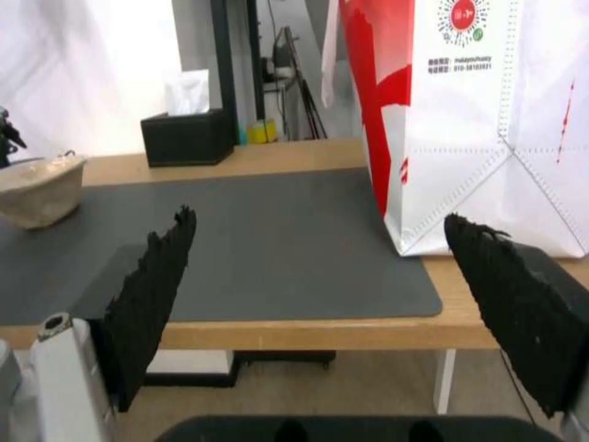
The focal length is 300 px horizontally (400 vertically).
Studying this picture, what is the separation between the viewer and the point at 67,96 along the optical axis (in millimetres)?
947

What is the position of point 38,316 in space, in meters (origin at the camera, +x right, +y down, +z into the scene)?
(-0.295, 0.081, 0.345)

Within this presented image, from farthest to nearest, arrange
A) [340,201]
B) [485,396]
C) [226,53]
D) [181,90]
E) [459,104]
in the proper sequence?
[485,396], [226,53], [181,90], [340,201], [459,104]

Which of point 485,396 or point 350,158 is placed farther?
point 485,396

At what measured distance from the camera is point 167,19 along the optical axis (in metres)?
0.851

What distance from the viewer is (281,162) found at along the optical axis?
2.411 ft

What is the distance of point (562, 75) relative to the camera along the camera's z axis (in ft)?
0.929

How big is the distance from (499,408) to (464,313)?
3.465 feet

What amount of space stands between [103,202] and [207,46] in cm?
61.0

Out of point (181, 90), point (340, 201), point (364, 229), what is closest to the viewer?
point (364, 229)

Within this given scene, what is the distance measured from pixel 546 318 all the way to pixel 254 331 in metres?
0.263

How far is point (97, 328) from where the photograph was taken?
0.072 metres

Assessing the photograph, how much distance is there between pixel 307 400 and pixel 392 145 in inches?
40.49

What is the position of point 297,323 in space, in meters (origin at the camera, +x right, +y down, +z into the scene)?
(0.003, 0.077, 0.306)

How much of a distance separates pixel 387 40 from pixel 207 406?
1.206m

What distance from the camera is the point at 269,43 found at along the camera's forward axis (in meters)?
2.734

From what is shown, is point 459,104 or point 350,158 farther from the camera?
point 350,158

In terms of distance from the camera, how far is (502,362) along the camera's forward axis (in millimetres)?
1218

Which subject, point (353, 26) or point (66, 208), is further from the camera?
point (66, 208)

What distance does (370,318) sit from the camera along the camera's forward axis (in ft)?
0.987

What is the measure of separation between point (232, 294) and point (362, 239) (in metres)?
0.184

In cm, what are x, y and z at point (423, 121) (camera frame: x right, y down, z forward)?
(13.7, -8.2, 32.0)

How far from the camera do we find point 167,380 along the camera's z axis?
4.218 ft
